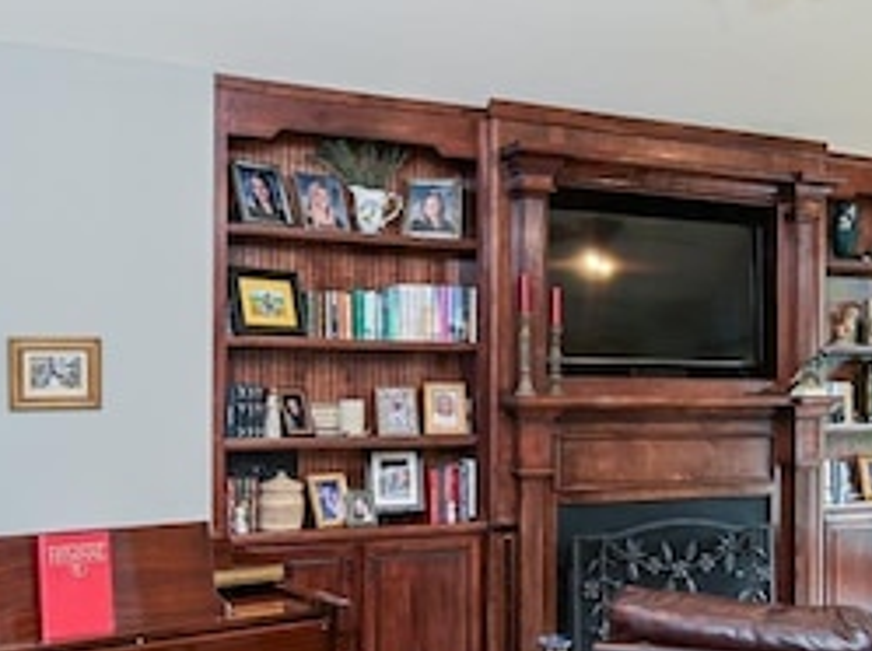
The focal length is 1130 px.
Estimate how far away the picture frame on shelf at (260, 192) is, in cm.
470.7
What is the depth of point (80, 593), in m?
2.498
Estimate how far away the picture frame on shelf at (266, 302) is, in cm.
473.4
